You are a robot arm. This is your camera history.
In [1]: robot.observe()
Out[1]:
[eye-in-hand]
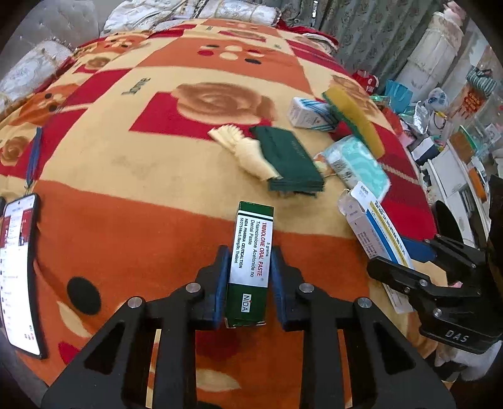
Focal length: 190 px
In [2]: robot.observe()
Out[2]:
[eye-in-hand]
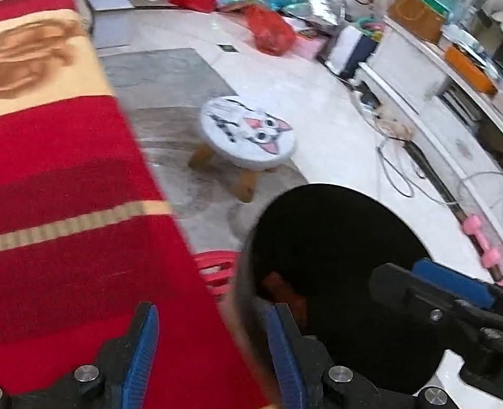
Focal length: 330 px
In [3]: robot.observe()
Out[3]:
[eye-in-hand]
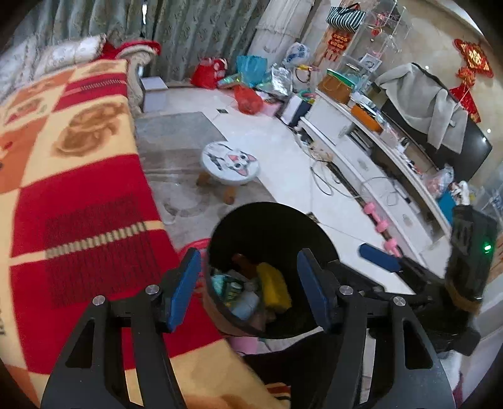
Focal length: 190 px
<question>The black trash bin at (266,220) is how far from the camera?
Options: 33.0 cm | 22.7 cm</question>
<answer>33.0 cm</answer>
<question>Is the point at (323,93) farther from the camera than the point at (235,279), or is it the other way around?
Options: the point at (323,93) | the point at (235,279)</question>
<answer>the point at (323,93)</answer>
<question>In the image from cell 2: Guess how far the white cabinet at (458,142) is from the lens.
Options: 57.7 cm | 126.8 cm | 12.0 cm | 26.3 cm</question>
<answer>126.8 cm</answer>
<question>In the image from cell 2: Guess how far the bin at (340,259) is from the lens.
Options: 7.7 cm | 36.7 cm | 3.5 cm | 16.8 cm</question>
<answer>36.7 cm</answer>
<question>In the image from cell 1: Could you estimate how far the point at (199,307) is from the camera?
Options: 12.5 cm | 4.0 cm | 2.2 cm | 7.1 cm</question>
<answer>7.1 cm</answer>
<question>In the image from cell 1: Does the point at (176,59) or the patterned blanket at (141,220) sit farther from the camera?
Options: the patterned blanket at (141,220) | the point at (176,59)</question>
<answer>the point at (176,59)</answer>
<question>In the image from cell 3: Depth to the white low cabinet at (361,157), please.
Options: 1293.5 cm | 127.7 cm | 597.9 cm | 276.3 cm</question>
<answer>127.7 cm</answer>
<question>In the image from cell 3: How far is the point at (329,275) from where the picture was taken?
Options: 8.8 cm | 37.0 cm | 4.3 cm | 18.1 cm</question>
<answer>8.8 cm</answer>
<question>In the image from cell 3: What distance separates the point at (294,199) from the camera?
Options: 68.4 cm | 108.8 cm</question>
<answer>108.8 cm</answer>
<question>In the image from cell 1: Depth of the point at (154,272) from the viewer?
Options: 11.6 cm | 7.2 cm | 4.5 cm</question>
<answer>11.6 cm</answer>
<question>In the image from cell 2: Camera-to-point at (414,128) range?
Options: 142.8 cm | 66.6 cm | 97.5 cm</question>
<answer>142.8 cm</answer>
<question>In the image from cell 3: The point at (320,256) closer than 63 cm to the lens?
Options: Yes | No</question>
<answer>Yes</answer>
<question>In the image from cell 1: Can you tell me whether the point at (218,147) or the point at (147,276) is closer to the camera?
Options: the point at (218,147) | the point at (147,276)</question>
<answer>the point at (147,276)</answer>
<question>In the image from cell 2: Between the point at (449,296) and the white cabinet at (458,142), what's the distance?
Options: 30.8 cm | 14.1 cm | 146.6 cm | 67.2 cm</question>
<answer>146.6 cm</answer>
